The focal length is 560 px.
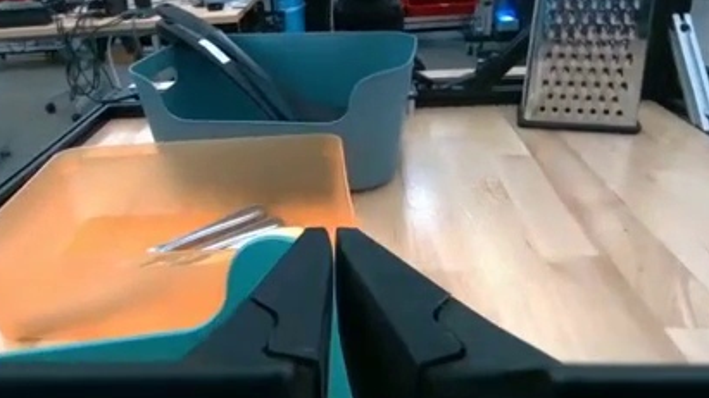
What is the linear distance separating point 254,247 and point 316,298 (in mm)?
172

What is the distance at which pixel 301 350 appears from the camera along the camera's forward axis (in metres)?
0.063

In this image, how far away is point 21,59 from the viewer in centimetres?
493.0

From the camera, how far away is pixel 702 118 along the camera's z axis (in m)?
0.685

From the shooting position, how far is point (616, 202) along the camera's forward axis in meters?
0.527

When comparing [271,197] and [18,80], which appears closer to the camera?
[271,197]

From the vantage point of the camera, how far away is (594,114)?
680mm

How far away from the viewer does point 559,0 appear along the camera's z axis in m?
0.652

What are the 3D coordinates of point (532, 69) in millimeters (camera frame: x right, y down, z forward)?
(207, -155, 683)

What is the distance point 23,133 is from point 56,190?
3.236 m

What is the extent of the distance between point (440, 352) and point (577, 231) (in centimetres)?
45.5

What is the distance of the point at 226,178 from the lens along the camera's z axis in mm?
514

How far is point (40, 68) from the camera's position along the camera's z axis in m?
4.646

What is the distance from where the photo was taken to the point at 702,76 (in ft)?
2.302

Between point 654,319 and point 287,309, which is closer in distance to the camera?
point 287,309

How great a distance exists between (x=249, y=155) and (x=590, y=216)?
0.301 meters

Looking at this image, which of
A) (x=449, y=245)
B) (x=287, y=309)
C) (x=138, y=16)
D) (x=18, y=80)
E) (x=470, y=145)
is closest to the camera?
(x=287, y=309)

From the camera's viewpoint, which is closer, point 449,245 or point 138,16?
point 449,245

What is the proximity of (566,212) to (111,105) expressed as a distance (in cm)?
61.2

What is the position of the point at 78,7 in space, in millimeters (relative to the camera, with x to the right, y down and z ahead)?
(-1198, -830, 2238)

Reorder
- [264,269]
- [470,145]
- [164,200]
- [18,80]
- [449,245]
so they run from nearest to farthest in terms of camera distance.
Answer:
[264,269]
[449,245]
[164,200]
[470,145]
[18,80]

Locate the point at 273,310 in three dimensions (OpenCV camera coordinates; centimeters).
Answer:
(-1.1, 1.4, 7.1)
